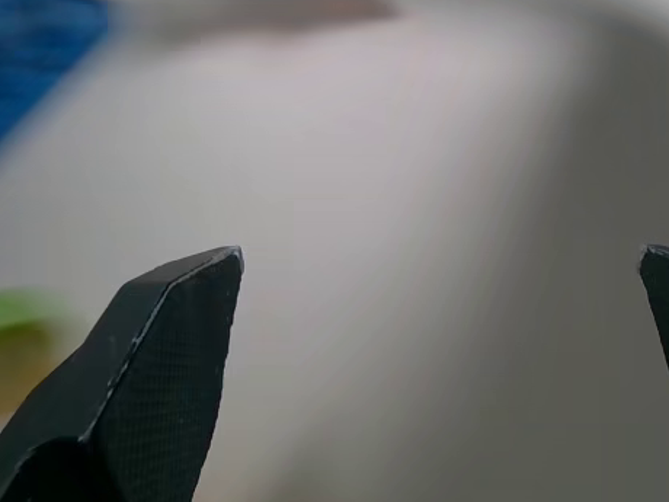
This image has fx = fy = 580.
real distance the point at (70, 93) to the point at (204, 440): 0.181 meters.
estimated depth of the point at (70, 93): 0.222 meters.
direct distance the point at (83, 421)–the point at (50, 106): 0.187 meters.
